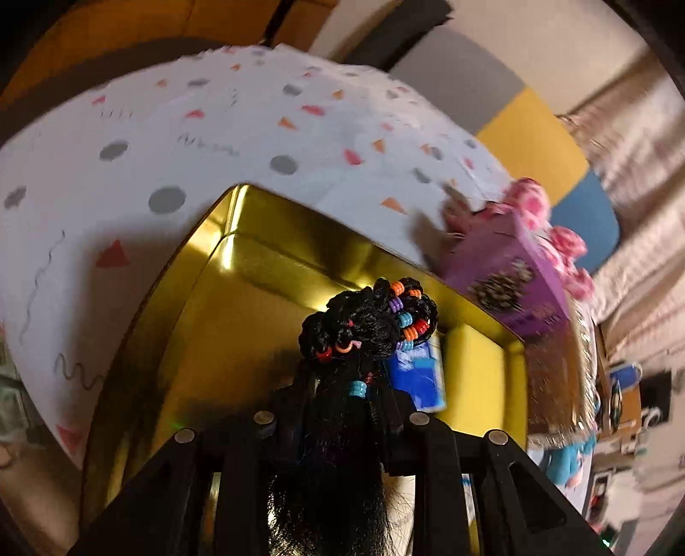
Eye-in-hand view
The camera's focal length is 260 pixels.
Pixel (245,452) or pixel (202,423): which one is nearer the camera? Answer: Pixel (245,452).
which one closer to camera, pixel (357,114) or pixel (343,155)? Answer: Pixel (343,155).
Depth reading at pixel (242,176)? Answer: 200 mm.
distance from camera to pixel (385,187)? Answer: 280 mm.
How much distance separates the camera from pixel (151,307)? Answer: 92 mm.
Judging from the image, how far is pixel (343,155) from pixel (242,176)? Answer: 128 mm.
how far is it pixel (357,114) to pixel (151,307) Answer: 393 mm.
